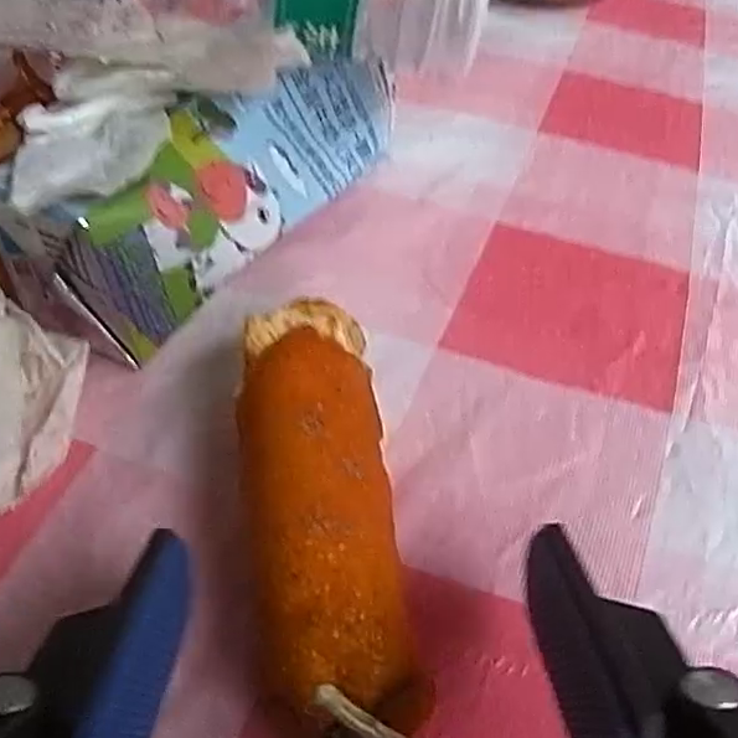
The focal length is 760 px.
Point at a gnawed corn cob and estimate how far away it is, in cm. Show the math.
Pixel: (320, 520)
Edge pixels: (245, 542), (395, 520)
Span in the image = √((395 − 245)² + (542 − 520)²) = 152 px
Physical span ≈ 2.7 cm
Depth = focal length × physical span ÷ span in the image = 760 × 2.7 ÷ 152 = 13.5 cm
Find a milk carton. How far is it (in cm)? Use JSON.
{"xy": [184, 195], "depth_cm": 17.0}
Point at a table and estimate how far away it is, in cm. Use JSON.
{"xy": [732, 221], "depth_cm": 21.7}
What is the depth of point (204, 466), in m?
0.158
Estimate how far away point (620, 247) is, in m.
0.207
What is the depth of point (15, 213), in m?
0.153
